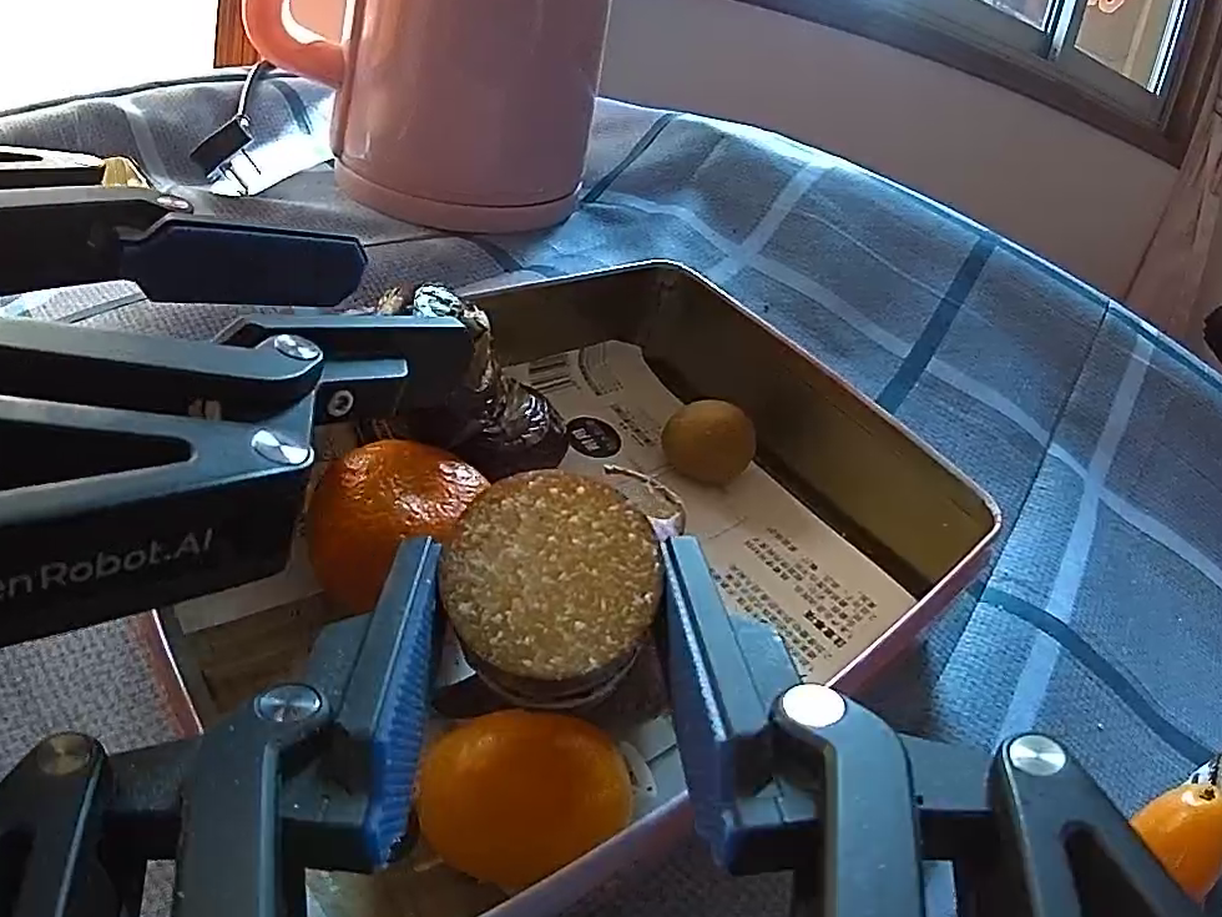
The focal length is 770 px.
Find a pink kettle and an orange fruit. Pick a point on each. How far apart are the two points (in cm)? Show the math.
Pink kettle: at (460, 65), depth ≈ 33.8 cm
Orange fruit: at (384, 493), depth ≈ 16.3 cm
Difference in the image plane ≈ 16.6 cm
Depth difference = 33.8 - 16.3 = 17.5 cm
Distance = √(difference in the image plane² + depth difference²) = √(16.6² + 17.5²) = 24.1 cm
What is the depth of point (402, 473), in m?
0.17
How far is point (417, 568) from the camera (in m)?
0.11
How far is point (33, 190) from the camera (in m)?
0.12
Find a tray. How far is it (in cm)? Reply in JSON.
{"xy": [842, 454], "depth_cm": 22.5}
